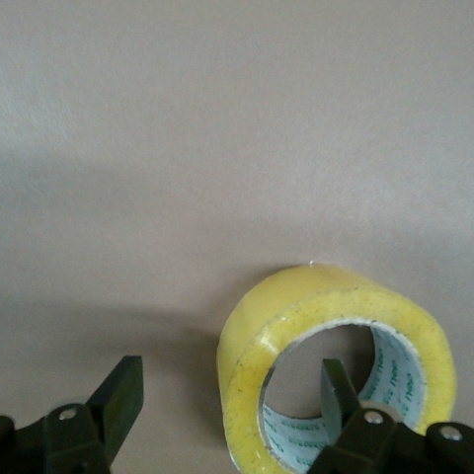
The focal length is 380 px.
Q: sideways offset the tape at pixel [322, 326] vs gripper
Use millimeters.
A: right 37 mm
